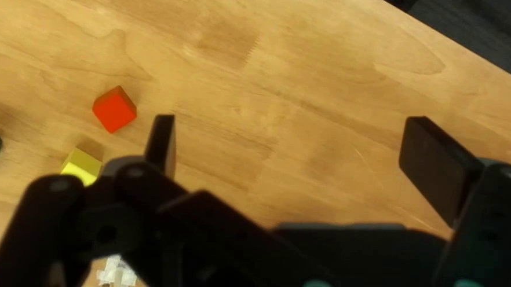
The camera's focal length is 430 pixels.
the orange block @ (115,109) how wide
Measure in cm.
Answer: Best guess: 3.7 centimeters.
